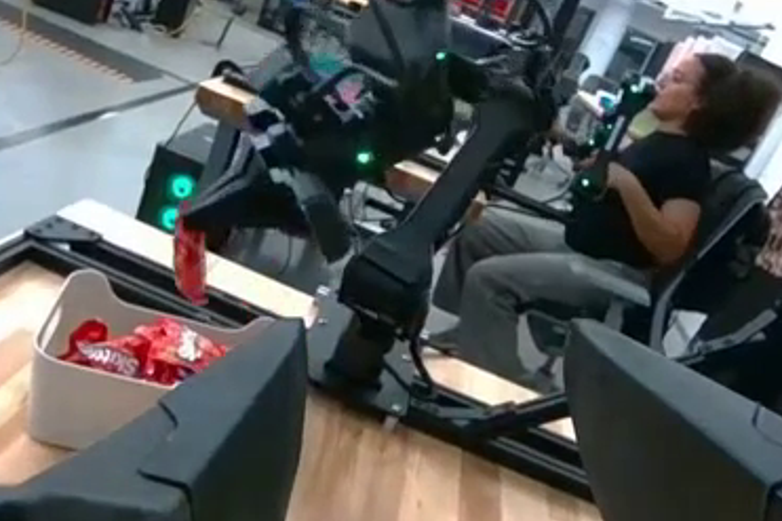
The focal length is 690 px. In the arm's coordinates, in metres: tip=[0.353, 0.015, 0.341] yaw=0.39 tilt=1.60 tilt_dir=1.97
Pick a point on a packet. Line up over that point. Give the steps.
Packet: at (192, 262)
Where the gripper would land: below the picture
Offset right in the picture: about -0.096 m
Offset up in the picture: about 0.376 m
Picture right, in the arm's axes = (cos(yaw), sin(yaw)) = (cos(0.39), sin(0.39)) = (0.925, 0.380)
Picture up, in the arm's axes = (-sin(yaw), cos(yaw)) = (-0.380, 0.925)
Move = offset right * picture right + offset up * picture up = -0.096 * (0.925, 0.380) + 0.376 * (-0.380, 0.925) = (-0.232, 0.311) m
Target = tip + move = (0.353, 0.015) + (-0.232, 0.311) = (0.121, 0.326) m
Length of the move = sqrt((-0.232)^2 + 0.311^2) = 0.388 m
Lined up to begin with (within 0.02 m)? 0.388 >= 0.02, so no
